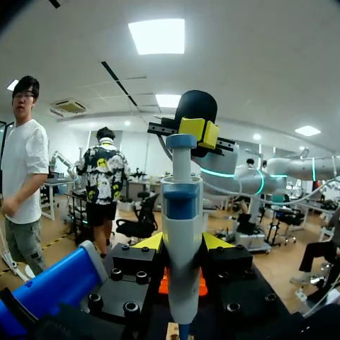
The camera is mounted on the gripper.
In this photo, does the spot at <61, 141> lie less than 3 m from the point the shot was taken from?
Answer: No.
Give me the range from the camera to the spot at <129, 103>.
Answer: Approximately 324.2 cm.
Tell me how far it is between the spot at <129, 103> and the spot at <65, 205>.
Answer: About 305.5 cm apart.
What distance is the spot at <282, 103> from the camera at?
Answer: It's roughly 206.0 cm from the lens.
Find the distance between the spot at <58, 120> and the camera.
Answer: Somewhere near 388.1 cm.
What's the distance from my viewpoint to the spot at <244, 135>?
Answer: Somewhere near 442.5 cm.
